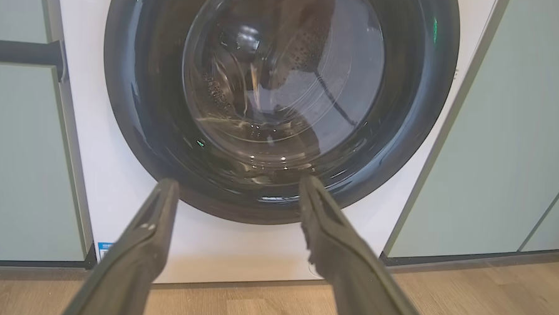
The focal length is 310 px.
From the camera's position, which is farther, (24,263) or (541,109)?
(541,109)

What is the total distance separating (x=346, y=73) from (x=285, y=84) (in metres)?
0.094

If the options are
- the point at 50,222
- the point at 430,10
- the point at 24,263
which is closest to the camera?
the point at 430,10

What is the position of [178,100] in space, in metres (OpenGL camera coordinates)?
(-0.142, 0.080, -0.417)

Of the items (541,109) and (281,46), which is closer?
(281,46)

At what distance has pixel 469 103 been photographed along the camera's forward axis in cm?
56.2

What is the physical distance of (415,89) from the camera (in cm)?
46.6

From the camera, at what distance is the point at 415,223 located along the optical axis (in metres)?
0.697

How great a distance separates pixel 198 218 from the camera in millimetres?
531

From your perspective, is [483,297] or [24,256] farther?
[483,297]

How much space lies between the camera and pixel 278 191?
50.9cm

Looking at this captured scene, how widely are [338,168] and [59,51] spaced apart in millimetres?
434

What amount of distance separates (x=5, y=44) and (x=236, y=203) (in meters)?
0.379

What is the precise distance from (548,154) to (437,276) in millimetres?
382

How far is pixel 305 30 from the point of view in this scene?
1.428ft

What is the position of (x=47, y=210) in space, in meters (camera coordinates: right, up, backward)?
(-0.384, -0.090, -0.471)

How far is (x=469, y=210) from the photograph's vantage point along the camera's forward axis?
71.8 centimetres

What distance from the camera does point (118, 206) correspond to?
0.485 m

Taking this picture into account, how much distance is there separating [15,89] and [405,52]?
53.5cm

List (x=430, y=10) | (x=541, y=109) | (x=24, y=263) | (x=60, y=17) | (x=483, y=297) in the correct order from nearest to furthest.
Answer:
(x=60, y=17) → (x=430, y=10) → (x=24, y=263) → (x=541, y=109) → (x=483, y=297)

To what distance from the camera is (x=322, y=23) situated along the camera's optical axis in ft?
1.424

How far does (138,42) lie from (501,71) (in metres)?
0.579

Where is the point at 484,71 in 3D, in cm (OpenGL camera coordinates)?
(34.1, 14.4, -53.4)
